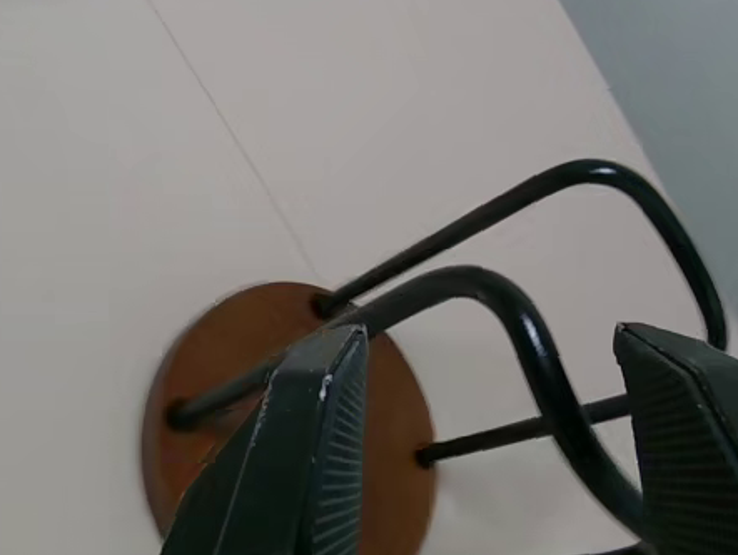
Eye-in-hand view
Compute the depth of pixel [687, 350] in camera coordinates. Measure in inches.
It's about 3.2 in away.

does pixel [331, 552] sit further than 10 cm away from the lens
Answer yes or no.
No.

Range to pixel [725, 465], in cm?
I'd estimate 6.4 cm.

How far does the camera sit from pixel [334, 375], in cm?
About 8.0 cm from the camera.

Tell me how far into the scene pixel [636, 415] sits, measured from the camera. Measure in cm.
Roughly 9.1 cm.

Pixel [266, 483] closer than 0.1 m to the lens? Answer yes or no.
Yes.

